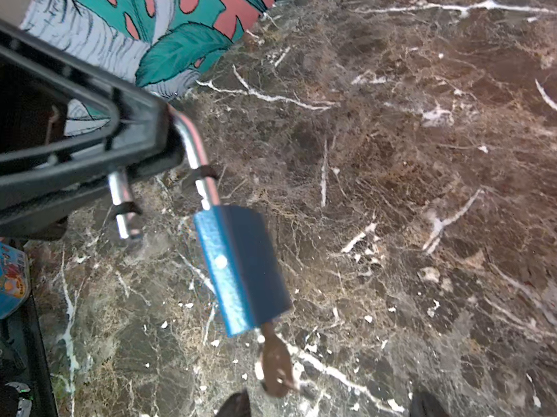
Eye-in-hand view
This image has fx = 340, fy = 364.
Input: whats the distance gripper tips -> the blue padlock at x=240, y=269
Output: 1.7 inches
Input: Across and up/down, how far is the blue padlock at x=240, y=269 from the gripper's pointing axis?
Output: 0.9 inches to the left and 1.3 inches up
